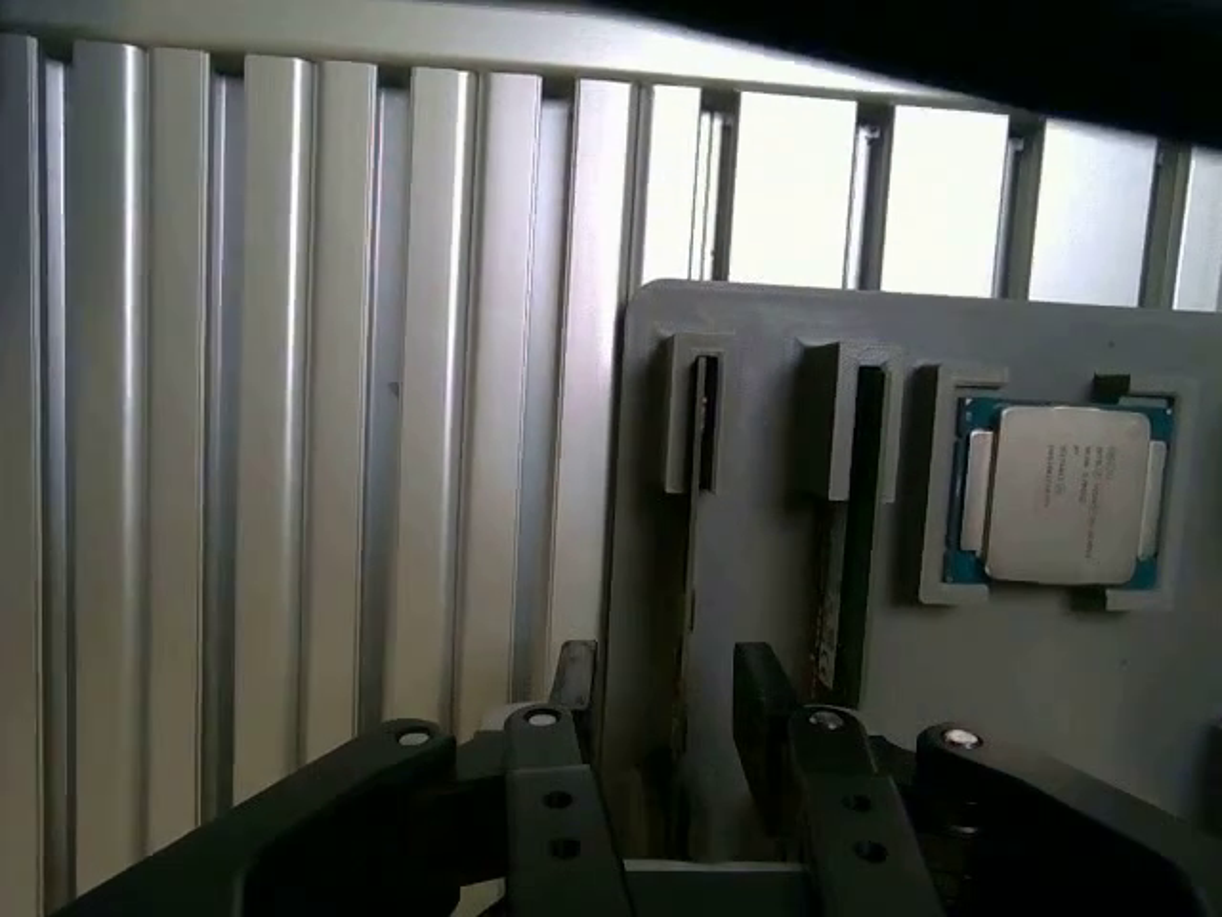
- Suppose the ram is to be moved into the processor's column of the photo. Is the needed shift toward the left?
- No.
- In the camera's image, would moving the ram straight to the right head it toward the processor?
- Yes.
